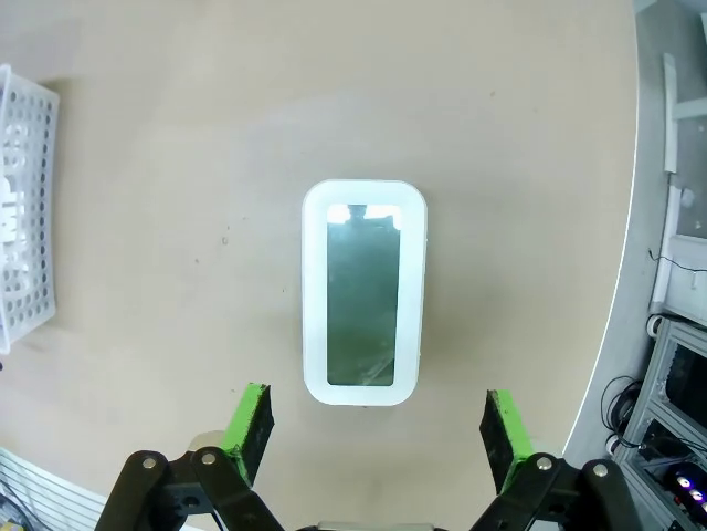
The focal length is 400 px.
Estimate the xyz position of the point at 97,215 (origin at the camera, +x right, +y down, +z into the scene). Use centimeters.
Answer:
(-20.6, -4.6, 27.2)

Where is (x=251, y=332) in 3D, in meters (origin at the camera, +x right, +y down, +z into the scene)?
(-0.076, 0.043, 0.285)

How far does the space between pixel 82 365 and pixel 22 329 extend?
7.2cm

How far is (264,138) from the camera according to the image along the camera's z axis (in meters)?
0.260

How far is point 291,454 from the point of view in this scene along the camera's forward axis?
0.303m

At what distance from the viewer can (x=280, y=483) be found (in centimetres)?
31.0

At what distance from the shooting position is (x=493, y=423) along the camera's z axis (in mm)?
122

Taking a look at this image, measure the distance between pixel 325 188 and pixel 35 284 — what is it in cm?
26.1

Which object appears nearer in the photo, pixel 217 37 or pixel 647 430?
pixel 217 37

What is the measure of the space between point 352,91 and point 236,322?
184 millimetres

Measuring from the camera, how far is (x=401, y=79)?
9.88 inches

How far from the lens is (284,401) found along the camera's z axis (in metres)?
0.294

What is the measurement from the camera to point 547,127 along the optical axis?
253mm

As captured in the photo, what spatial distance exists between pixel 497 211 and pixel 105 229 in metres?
0.299

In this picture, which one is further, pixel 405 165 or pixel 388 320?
pixel 405 165

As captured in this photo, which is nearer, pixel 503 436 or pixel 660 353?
pixel 503 436

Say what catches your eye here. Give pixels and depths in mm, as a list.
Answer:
- basket (22, 209): 239 mm

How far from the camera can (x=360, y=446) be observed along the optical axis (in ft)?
0.983
